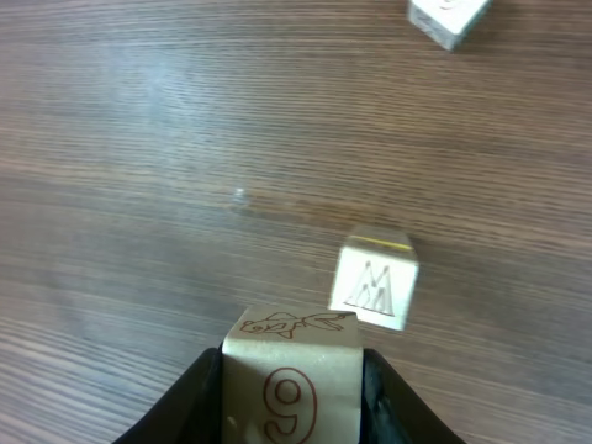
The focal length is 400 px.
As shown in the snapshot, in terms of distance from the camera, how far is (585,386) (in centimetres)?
23.1

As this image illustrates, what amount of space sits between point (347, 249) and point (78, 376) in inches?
10.56

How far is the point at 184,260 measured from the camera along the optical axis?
0.282 m

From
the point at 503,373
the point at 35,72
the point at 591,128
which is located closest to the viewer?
the point at 591,128

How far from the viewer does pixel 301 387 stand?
0.086 metres

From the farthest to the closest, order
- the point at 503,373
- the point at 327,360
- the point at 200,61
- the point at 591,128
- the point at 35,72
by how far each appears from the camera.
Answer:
the point at 35,72, the point at 200,61, the point at 503,373, the point at 591,128, the point at 327,360

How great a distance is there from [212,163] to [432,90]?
0.145 metres

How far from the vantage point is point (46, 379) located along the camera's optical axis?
0.322 meters

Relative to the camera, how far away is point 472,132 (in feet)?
0.758

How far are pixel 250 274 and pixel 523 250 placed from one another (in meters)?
0.168

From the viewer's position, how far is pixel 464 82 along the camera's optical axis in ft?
0.751

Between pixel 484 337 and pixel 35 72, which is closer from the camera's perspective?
pixel 484 337

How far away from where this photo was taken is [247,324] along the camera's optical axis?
0.095 meters

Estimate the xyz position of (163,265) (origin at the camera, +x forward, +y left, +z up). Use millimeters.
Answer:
(286, 95, -31)

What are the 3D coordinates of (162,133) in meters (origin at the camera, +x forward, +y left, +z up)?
(0.275, 0.093, 0.061)

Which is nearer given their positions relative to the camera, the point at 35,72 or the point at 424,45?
the point at 424,45

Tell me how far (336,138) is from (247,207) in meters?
0.073

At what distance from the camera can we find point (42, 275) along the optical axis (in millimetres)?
311

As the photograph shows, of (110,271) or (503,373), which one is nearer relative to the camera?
(503,373)

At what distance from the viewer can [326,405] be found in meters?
0.086

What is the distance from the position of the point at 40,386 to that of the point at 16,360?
3.0cm

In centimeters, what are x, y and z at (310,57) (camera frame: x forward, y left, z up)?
(24.7, -0.9, 10.2)

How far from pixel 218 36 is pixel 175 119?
0.061m
